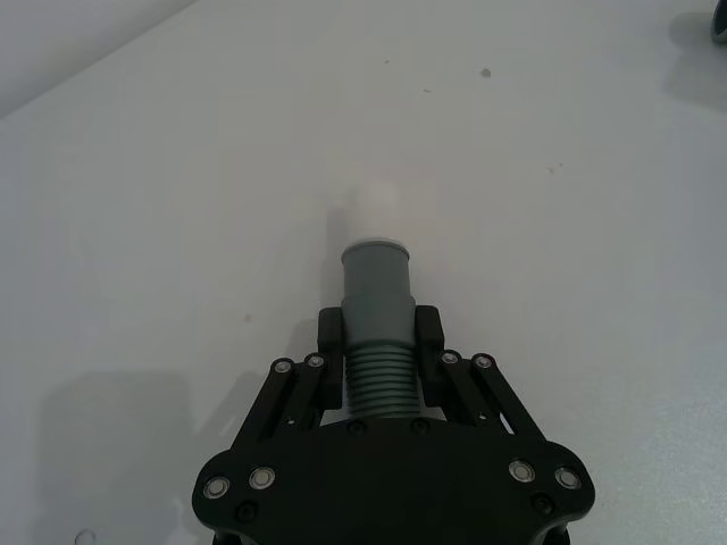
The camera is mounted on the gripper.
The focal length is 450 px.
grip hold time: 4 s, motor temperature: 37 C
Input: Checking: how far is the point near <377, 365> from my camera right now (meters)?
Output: Around 0.145 m.
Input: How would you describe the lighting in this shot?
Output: dim, with soft shadows
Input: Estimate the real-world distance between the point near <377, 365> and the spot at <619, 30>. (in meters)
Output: It comes to 0.224 m.
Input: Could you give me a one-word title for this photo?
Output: Grasp
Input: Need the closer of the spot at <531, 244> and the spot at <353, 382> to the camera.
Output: the spot at <353, 382>
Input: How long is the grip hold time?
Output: The grip hold time is 4 seconds.
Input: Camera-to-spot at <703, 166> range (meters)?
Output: It's about 0.197 m away.
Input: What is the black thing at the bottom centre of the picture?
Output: a robot gripper
